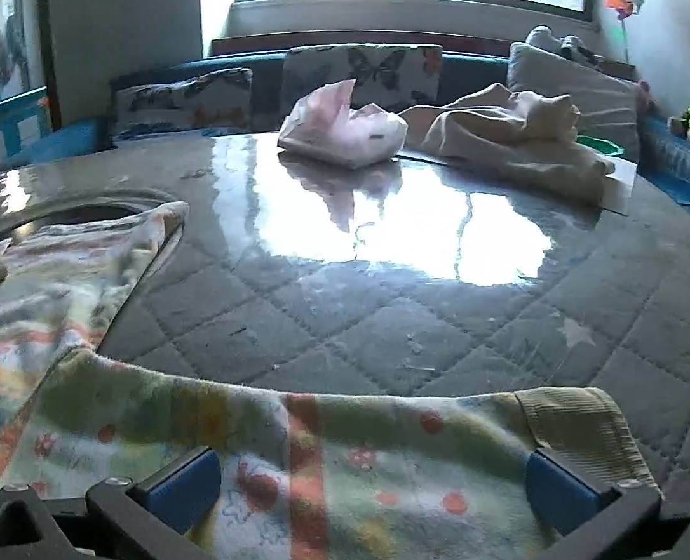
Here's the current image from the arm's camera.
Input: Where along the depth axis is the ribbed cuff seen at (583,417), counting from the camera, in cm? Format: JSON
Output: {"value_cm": 15.3}
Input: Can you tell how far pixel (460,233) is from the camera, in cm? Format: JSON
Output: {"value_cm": 31.4}
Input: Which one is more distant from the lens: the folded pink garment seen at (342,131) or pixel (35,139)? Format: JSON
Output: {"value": "pixel (35,139)"}
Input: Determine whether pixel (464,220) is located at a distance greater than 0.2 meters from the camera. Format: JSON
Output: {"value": true}
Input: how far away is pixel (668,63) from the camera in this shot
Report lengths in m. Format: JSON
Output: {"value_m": 1.632}
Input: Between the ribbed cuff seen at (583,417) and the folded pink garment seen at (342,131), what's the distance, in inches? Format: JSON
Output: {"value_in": 13.6}
